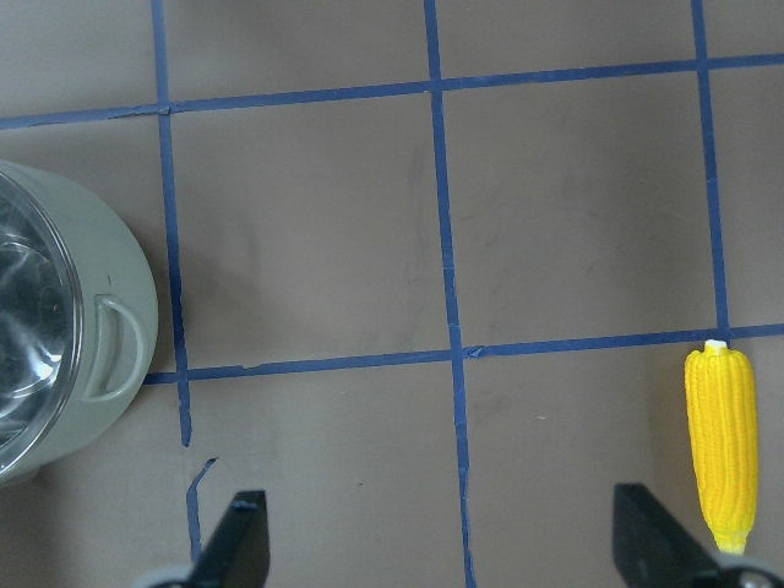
Which way and how far, horizontally and vertically, to line the fingers up with the lid (inches)? Round it.
11 inches left, then 1 inch up
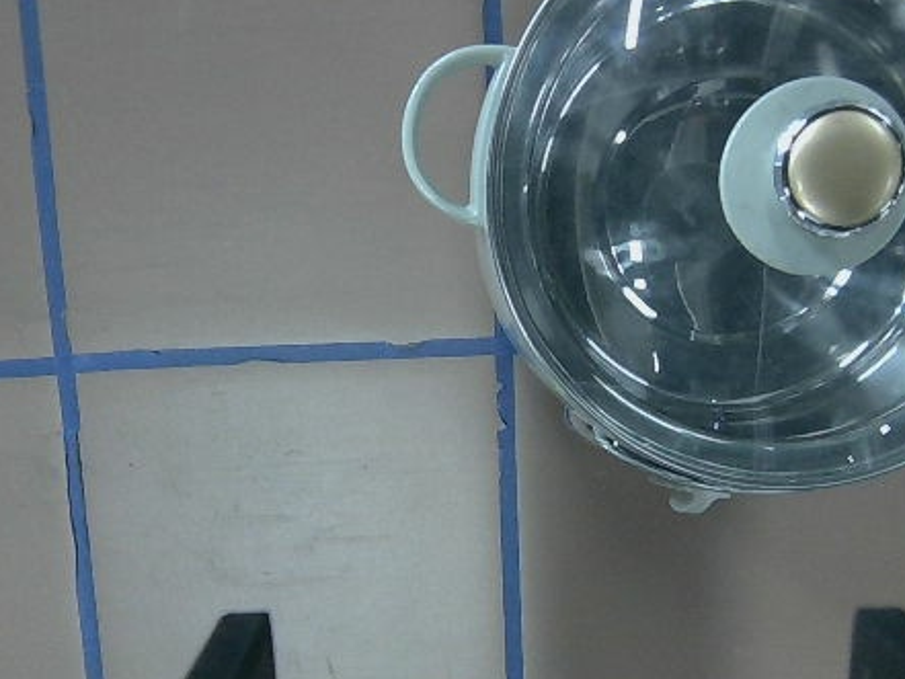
Which way and how far, horizontally and vertically, to line the fingers up with the lid (inches)? Round it.
3 inches right, then 3 inches up
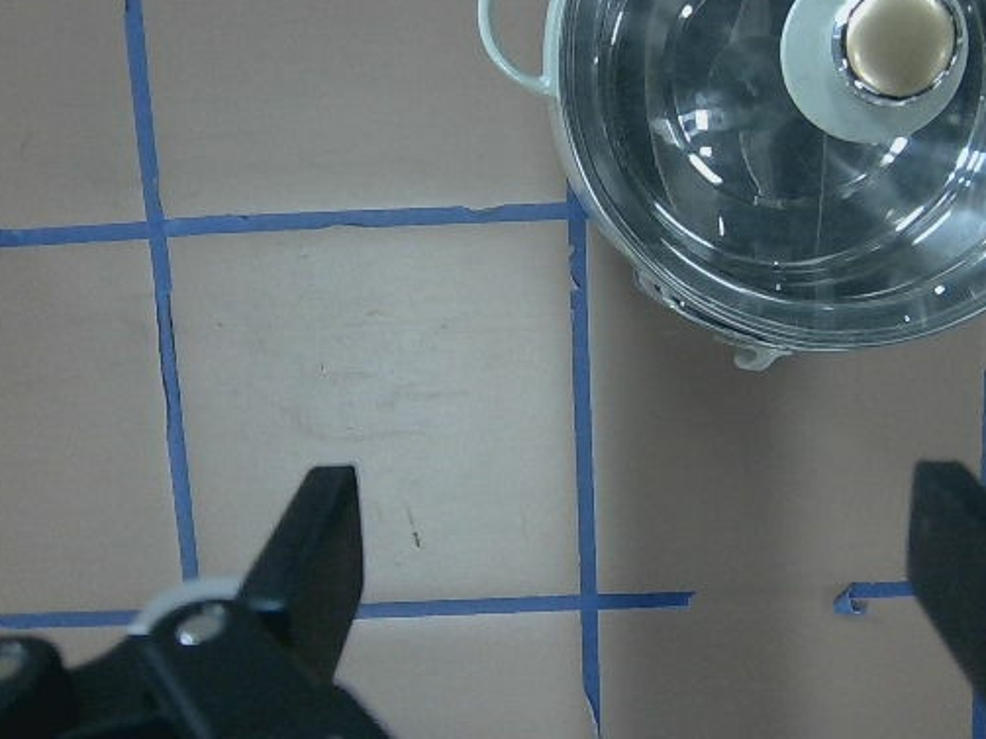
Which way and how far, horizontally and vertically, to line the fingers up with the lid (inches)? Round it.
3 inches right, then 3 inches up
